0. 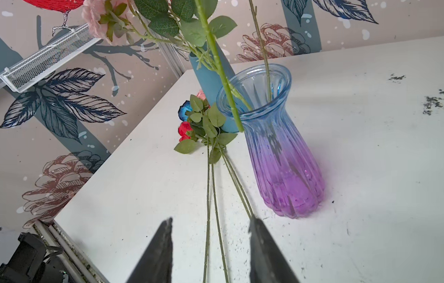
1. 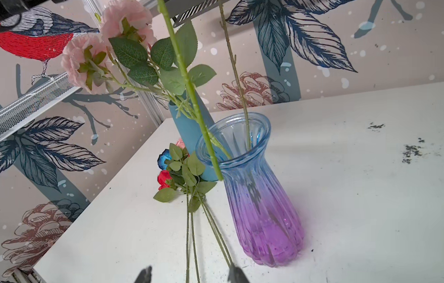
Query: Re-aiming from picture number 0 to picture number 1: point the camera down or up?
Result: up
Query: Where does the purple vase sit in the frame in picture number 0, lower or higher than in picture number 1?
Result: higher
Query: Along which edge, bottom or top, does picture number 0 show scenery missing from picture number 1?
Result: bottom
